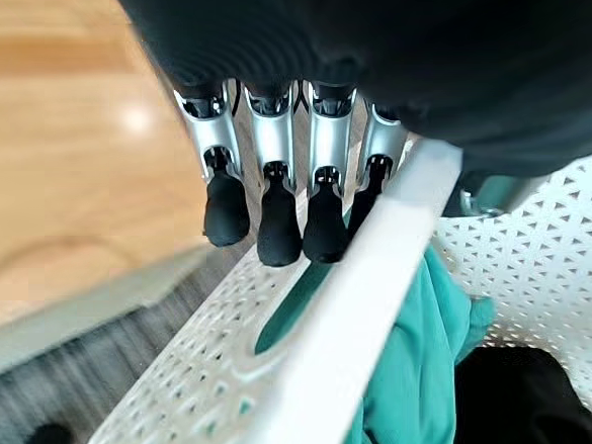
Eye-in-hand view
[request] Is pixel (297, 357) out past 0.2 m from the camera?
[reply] no
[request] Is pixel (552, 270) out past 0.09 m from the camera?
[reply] yes
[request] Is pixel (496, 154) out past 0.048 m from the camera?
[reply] yes
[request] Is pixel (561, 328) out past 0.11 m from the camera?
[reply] yes
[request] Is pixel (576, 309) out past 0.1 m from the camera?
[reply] yes
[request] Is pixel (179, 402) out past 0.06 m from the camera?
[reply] yes
